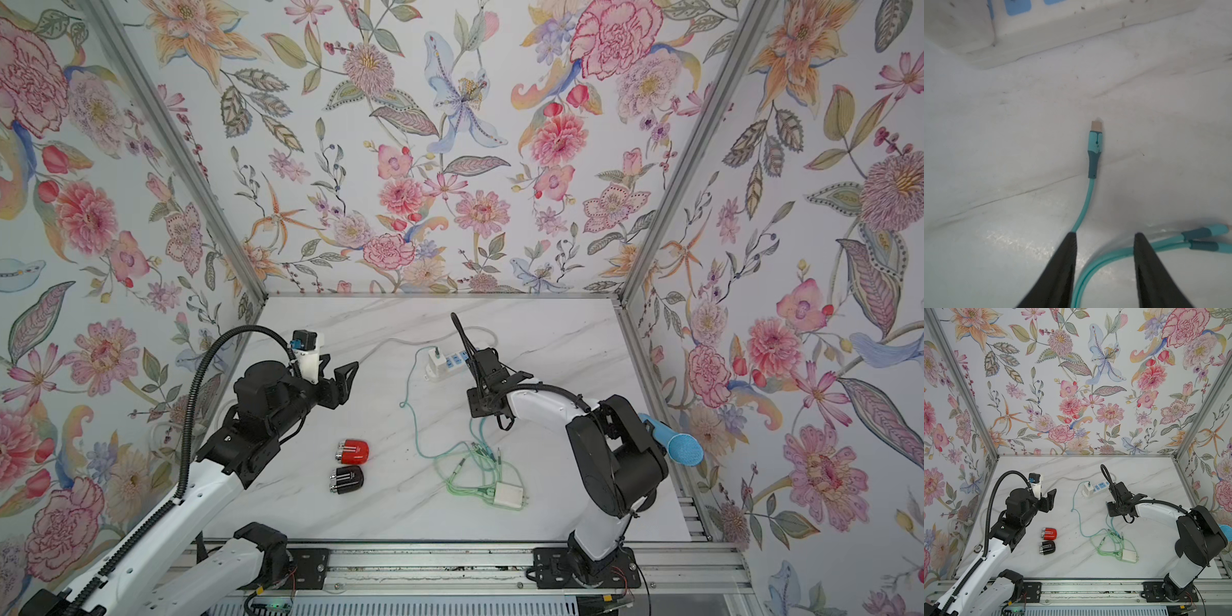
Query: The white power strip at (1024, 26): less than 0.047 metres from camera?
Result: No
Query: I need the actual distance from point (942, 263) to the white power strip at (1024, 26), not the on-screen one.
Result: Around 0.173 metres
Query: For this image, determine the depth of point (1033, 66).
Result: Around 0.139 metres
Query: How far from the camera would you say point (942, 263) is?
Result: Around 0.155 metres
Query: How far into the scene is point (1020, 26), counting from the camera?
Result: Around 0.110 metres
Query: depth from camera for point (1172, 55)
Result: Around 0.119 metres
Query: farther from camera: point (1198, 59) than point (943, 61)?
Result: No
